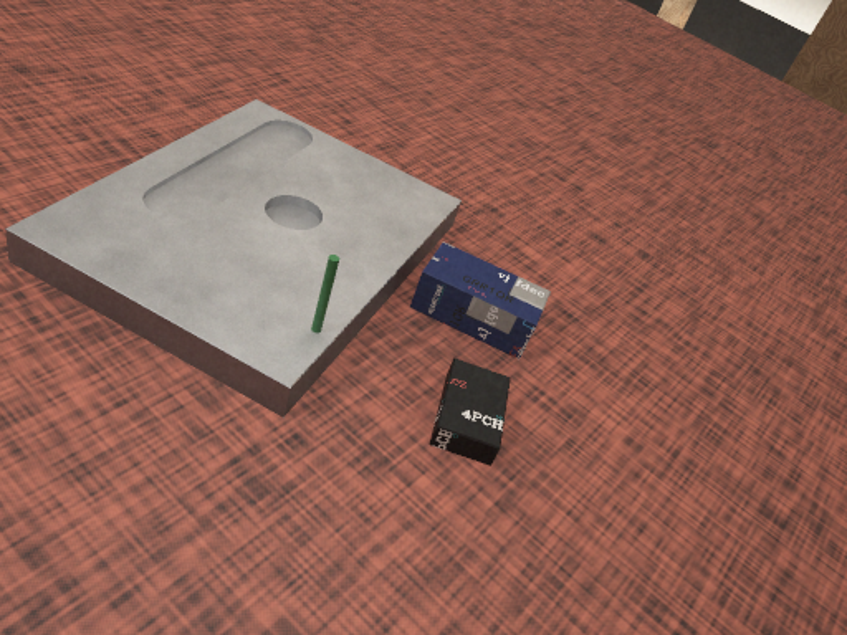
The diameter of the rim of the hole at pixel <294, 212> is 3.5 cm.
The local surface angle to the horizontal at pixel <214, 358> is 90°.
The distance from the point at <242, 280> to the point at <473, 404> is 13.6 cm.
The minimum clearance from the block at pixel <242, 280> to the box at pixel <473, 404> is 5.4 cm.
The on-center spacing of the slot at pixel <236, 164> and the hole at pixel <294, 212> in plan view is 5.5 cm.
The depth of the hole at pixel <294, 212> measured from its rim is 0.7 cm.
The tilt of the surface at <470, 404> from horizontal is 0°.
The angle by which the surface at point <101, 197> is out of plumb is 90°.
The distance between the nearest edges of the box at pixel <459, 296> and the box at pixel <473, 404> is 3.3 cm.
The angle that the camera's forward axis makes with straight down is 50°.
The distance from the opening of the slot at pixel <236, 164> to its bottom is 0.3 cm.
